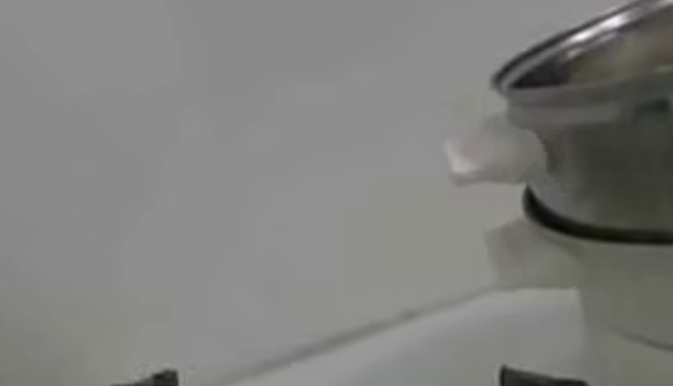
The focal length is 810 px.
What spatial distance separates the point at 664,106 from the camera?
0.32 meters

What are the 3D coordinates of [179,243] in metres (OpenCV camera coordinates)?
(-0.146, 0.046, 0.741)

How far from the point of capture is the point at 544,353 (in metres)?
0.62

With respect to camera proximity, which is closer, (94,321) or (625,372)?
(625,372)

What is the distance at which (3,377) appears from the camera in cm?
76.4

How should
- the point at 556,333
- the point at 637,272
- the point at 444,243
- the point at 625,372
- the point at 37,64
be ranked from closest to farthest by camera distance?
the point at 637,272 < the point at 625,372 < the point at 556,333 < the point at 37,64 < the point at 444,243

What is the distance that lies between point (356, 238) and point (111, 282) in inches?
9.16

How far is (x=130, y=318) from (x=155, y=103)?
207mm

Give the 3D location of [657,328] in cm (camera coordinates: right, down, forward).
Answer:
(13.8, 5.9, 35.6)

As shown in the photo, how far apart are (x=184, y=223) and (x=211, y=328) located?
106 mm

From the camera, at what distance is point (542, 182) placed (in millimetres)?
392

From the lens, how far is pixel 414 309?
767mm

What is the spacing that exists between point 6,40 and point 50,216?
162 millimetres

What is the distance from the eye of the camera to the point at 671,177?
325 mm

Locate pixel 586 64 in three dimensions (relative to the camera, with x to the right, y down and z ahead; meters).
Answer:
(0.153, -0.079, 0.507)

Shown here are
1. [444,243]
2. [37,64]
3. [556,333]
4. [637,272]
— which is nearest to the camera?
[637,272]

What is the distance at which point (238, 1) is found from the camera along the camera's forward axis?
691 millimetres

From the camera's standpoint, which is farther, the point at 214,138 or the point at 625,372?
the point at 214,138

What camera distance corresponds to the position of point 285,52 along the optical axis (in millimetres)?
704

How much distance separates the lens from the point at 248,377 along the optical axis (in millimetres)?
772

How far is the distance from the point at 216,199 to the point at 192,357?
0.16 metres

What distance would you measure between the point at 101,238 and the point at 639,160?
53.1 cm

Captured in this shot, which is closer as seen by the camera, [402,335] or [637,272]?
[637,272]
